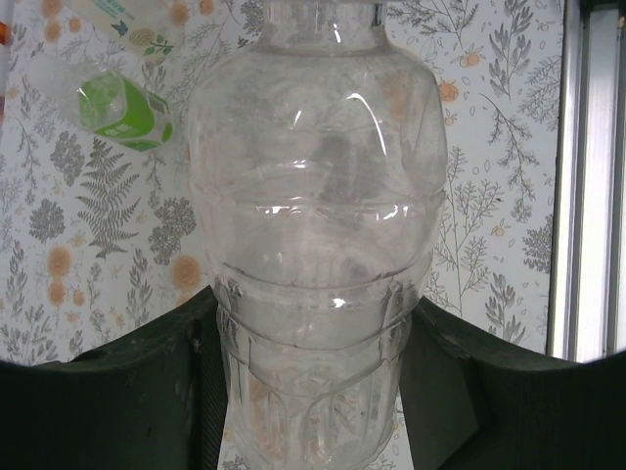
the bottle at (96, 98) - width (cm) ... 6.1
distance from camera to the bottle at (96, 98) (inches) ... 14.1
